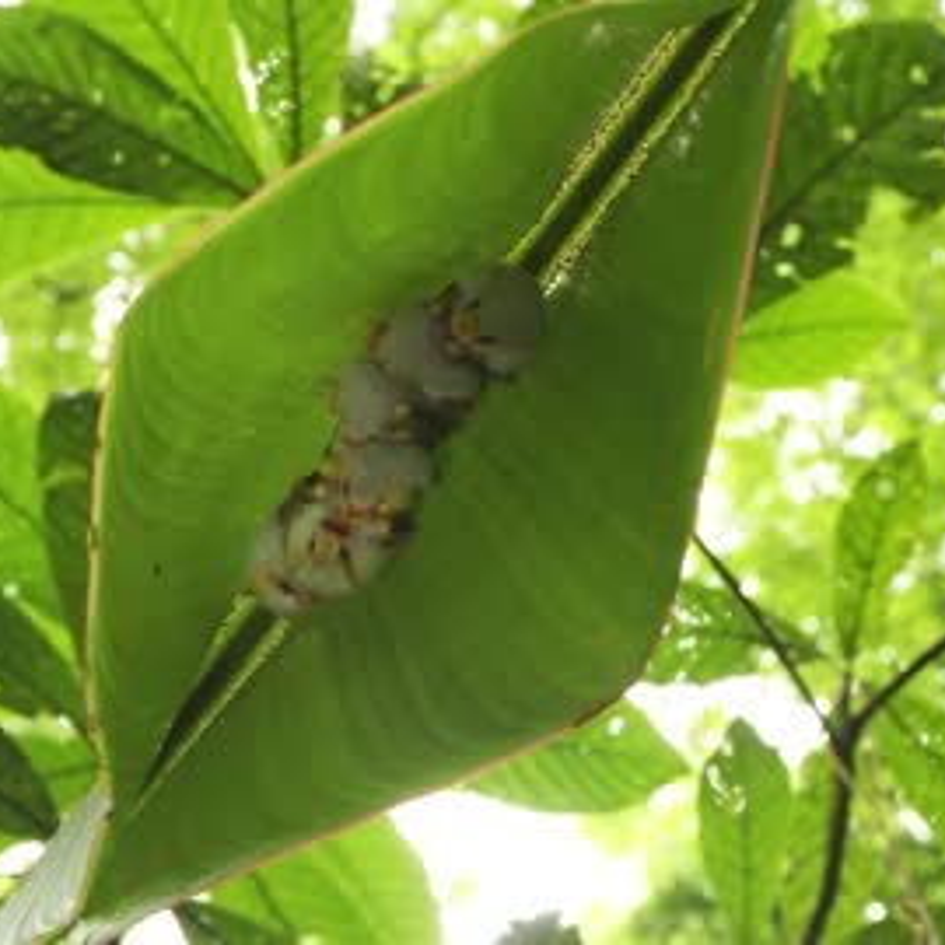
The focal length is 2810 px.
The group of white bats is at a depth of 957 millimeters.
The depth of point [453, 281] is 922 millimeters.
The estimated depth of point [530, 96] from the camera is 874 millimeters.
The direct distance between point [530, 96] and the group of white bats at [393, 435] works out to 141 millimeters.
Point [397, 442] sits 960 millimeters from the camera.
